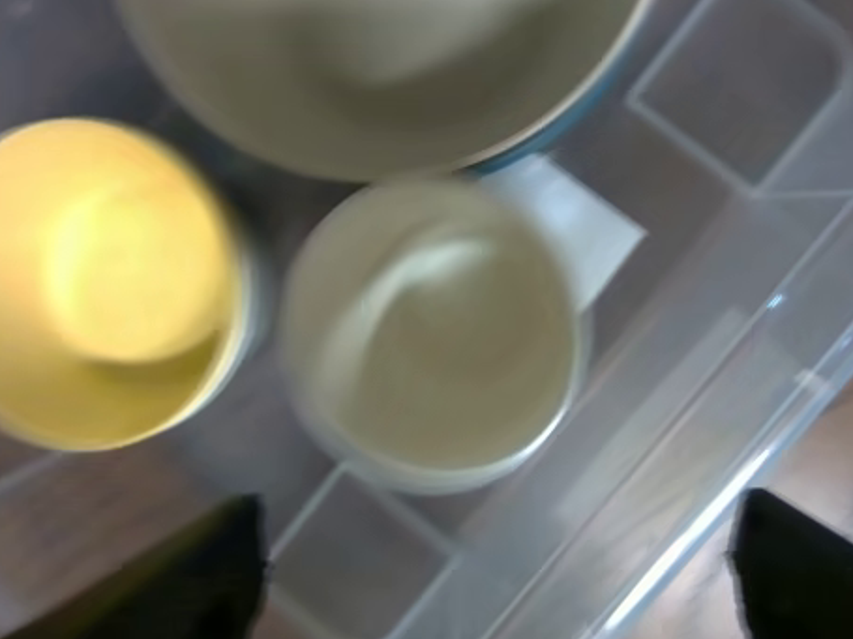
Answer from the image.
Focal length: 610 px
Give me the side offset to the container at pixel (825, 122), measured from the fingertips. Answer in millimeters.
Right by 147 millimeters
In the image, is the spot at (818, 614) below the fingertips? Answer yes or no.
Yes
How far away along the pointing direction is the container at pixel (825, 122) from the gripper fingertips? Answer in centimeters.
19.9 centimeters
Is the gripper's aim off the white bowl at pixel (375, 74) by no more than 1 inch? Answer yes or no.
No
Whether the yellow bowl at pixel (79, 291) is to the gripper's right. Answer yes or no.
No
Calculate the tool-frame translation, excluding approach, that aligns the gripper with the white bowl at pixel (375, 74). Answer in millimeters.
Left by 45 millimeters, up by 49 millimeters
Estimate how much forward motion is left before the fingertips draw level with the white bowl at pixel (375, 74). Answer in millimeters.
194 millimeters
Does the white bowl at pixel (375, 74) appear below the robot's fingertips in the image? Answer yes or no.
No
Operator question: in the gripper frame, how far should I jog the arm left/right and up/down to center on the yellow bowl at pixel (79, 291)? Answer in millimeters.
Left by 175 millimeters, down by 36 millimeters
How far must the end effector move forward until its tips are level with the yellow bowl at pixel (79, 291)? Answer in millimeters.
166 millimeters
